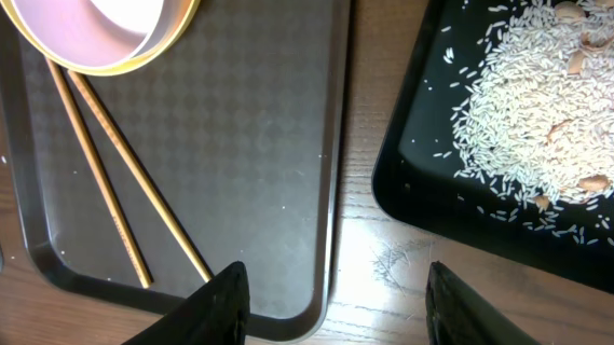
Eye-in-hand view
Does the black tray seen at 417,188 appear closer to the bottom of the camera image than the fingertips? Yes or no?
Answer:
no
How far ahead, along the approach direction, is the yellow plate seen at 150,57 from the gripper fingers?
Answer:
0.184m
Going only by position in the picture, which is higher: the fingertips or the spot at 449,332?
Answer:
the fingertips
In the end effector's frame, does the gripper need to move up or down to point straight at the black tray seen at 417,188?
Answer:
down
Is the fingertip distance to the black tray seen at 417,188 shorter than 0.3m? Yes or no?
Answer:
yes
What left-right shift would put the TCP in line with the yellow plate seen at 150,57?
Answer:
left: 0.131m
